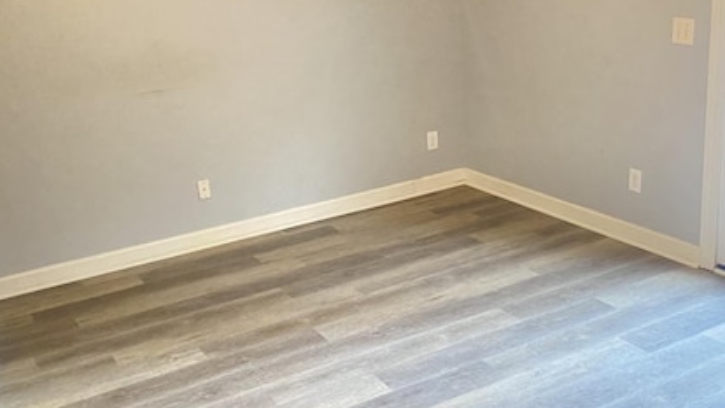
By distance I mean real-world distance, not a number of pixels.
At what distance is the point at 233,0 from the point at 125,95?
2.50 ft

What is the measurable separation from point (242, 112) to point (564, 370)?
2.33 m

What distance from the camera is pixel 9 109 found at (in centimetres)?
390

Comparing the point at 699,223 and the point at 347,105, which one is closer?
the point at 699,223

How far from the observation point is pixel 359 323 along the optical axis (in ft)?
11.6

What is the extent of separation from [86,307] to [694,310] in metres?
2.79

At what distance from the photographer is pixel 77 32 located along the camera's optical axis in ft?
13.0

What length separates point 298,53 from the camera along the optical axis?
15.0ft

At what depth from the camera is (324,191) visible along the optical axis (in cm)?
487

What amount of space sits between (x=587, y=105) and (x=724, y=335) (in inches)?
60.5

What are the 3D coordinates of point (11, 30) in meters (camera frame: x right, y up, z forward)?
(-1.65, 0.82, 3.82)

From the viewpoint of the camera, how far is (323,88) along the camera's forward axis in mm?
4691

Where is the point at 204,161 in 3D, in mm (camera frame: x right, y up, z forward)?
(-870, 231, 4441)

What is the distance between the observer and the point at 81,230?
4214 mm

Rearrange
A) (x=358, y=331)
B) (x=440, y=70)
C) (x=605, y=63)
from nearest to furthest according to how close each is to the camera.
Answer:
(x=358, y=331)
(x=605, y=63)
(x=440, y=70)

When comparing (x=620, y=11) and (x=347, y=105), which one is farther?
(x=347, y=105)

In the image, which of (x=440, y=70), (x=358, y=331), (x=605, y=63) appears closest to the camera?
(x=358, y=331)

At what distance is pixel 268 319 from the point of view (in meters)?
3.64

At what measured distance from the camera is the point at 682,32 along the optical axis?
3.67 metres

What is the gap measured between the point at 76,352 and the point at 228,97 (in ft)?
5.33

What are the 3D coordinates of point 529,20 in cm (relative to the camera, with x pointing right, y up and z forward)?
(94, 103, 452)

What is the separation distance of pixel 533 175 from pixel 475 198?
42cm

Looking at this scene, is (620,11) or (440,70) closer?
(620,11)
